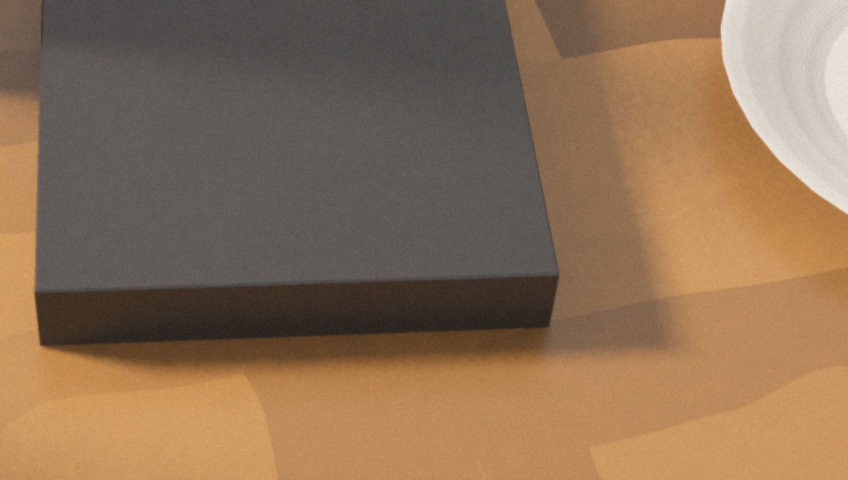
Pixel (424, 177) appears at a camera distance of 0.776 m.
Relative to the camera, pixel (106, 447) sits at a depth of 0.721 m.
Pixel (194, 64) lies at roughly 0.807 m from the camera.
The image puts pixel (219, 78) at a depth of 0.803 m.
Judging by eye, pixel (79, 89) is 0.793 m from the camera.
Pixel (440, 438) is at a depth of 0.735 m.
